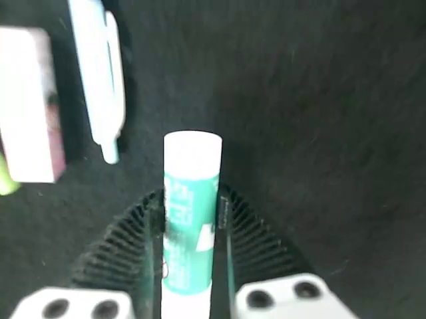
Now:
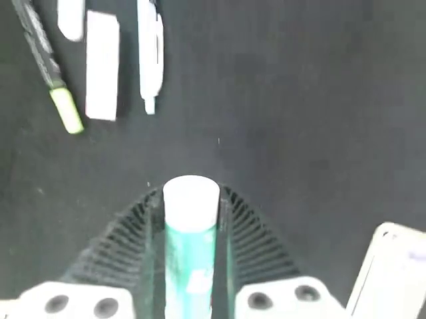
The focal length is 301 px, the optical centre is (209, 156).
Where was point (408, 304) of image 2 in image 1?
out of view
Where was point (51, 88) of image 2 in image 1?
out of view
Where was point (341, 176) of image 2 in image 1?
[400, 248]
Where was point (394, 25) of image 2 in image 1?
out of view
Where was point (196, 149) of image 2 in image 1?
hidden
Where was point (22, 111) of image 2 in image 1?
out of view
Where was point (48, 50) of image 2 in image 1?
out of view
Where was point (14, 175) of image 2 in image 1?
out of view
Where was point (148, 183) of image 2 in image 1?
hidden
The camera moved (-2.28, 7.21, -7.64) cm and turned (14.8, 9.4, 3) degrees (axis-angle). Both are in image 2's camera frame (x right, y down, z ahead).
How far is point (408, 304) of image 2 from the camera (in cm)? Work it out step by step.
In image 1: out of view, so can't triangulate
Depth by eye ≈ 26.5 cm
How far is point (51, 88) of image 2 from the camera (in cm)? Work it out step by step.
In image 1: out of view, so can't triangulate
Depth by eye ≈ 18.8 cm
